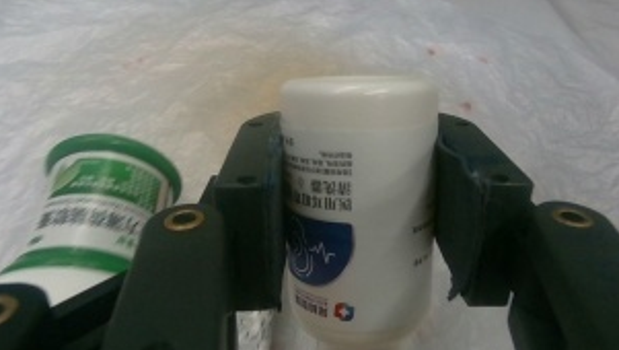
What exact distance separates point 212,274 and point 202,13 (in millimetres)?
193

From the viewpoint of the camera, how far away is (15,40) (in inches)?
8.13

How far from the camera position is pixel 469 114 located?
0.630ft

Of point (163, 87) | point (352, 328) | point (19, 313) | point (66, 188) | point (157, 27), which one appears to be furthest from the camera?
point (157, 27)

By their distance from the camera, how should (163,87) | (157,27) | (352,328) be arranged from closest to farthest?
(352,328) < (163,87) < (157,27)

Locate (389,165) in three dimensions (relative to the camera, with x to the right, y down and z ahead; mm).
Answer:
(16, -2, 86)

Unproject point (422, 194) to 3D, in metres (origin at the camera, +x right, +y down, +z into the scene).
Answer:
(0.024, 0.004, 0.092)

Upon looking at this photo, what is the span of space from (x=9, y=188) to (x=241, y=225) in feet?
0.392

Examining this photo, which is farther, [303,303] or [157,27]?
[157,27]

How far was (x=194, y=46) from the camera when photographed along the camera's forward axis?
21.1 centimetres

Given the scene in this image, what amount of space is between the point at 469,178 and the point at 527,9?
21.3cm

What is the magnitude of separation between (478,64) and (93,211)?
7.07 inches

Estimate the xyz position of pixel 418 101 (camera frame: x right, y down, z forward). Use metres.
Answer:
(0.022, -0.014, 0.087)

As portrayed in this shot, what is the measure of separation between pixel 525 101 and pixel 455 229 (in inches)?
5.52

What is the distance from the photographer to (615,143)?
0.605 feet

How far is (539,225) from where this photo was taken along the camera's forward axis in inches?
2.70

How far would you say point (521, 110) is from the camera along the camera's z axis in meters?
0.195

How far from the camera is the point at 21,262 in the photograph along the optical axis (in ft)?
0.352

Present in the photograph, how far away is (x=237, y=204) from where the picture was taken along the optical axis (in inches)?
3.14

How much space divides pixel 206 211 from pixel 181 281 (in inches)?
0.77

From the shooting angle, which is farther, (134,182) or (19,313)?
(134,182)

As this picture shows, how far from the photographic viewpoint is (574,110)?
19.6 centimetres

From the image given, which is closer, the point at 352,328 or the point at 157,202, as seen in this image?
the point at 352,328
